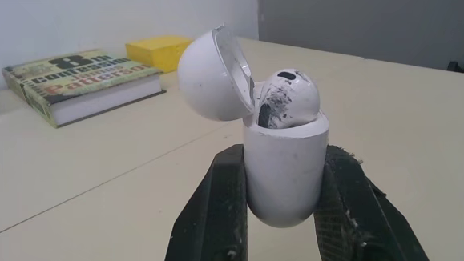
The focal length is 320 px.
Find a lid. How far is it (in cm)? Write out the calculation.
Position in the image: (214, 72)
Edge pixels: (197, 39), (232, 119)
Apparent size = √((232 - 197)² + (119 - 39)²) = 87 px
Physical size ≈ 1.9 cm
Depth = focal length · physical size / apparent size = 320 · 1.9 / 87 = 7.0 cm
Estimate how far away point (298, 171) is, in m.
0.070
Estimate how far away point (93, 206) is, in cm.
25.8
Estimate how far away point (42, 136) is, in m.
0.376
